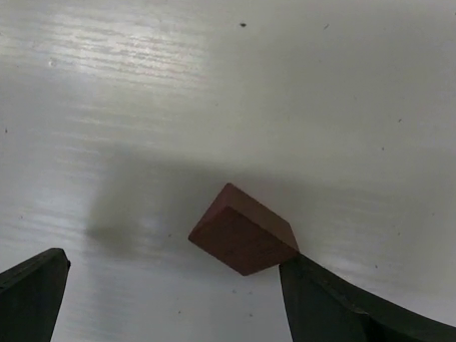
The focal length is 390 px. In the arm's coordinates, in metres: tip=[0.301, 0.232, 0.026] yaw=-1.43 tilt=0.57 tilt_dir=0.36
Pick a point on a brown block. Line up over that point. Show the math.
Brown block: pixel (240, 231)
Going straight down, the gripper lands at: (177, 245)
Gap right in the image ≈ 0.025 m
Gap up in the image ≈ 0.014 m
Image right, in the arm's axes = (cos(yaw), sin(yaw)) = (cos(-1.43), sin(-1.43)) = (0.140, -0.990)
Image up, in the arm's axes = (-sin(yaw), cos(yaw)) = (0.990, 0.140)
Move = gap right × image right + gap up × image up = 0.025 × (0.140, -0.990) + 0.014 × (0.990, 0.140) = (0.017, -0.023) m
Target = tip + move = (0.301, 0.232) + (0.017, -0.023) = (0.318, 0.209) m
Length of the move = √(0.017² + (-0.023)²) = 0.029 m
Lined up already (within 0.02 m)? 0.029 ≥ 0.02, so no
